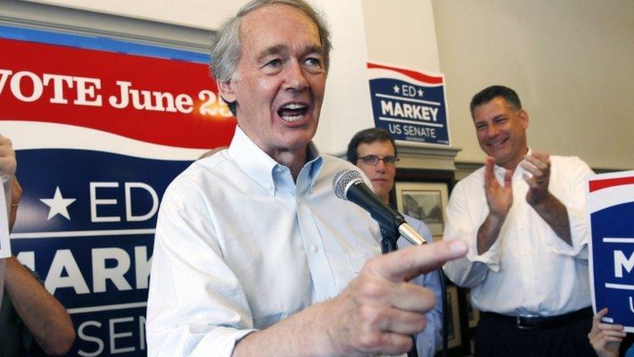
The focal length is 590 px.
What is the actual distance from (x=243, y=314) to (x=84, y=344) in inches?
57.3

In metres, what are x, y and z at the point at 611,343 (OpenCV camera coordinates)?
(1.01, 0.57, 2.01)

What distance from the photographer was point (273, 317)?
117cm

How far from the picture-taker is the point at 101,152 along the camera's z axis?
2408 mm

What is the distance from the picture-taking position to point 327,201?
1.45 meters

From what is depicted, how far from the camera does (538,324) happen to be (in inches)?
101

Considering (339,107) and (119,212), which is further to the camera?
(339,107)

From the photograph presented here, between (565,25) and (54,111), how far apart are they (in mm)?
4371

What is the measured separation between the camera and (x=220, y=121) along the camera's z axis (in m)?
2.79

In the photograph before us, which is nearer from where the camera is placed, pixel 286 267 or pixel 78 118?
pixel 286 267

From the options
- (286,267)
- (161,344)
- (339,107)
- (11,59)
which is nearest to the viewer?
(161,344)

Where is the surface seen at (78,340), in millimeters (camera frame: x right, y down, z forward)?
(-912, 616, 2234)

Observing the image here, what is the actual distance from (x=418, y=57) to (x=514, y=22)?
1.45 metres

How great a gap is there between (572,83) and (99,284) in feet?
13.9

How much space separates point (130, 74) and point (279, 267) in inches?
63.5

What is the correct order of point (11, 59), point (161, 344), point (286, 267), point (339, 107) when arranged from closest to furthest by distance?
point (161, 344) → point (286, 267) → point (11, 59) → point (339, 107)

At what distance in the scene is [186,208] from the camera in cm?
118

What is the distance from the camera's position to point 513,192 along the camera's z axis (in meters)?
2.92

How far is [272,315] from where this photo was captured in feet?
3.84

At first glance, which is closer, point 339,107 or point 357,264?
point 357,264

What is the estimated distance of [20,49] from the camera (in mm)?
2264

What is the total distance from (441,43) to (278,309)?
3224 mm

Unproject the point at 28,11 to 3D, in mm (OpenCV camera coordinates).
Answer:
(-1148, -665, 2330)
